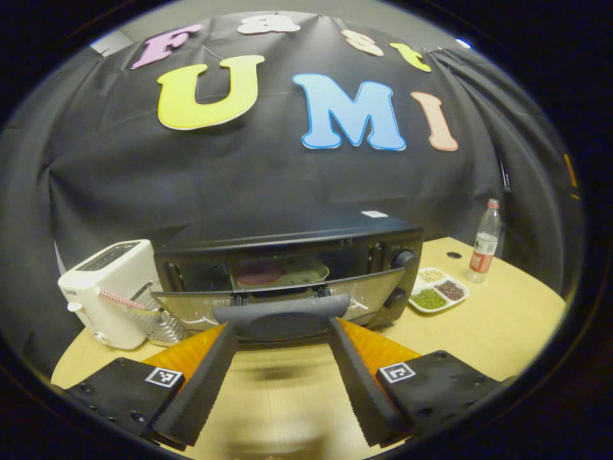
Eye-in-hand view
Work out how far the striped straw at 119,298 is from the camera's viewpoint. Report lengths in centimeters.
19.4 cm.

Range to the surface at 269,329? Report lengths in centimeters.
14.0 cm.

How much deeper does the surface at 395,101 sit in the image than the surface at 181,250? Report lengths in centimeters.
35.1 cm.

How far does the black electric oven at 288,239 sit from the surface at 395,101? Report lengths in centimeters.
72.8 cm.

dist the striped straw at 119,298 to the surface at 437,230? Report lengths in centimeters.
94.1 cm.

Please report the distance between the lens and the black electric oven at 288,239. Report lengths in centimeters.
22.3 cm.

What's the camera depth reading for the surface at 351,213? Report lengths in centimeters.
33.3 cm.

